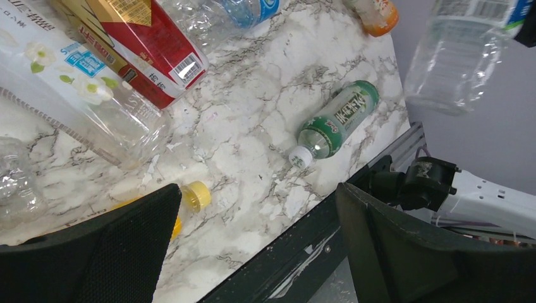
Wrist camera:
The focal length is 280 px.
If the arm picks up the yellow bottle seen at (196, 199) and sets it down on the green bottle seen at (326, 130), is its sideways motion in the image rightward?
yes
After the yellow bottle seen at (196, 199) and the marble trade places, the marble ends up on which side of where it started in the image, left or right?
left
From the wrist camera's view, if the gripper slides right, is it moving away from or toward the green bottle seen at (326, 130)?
toward
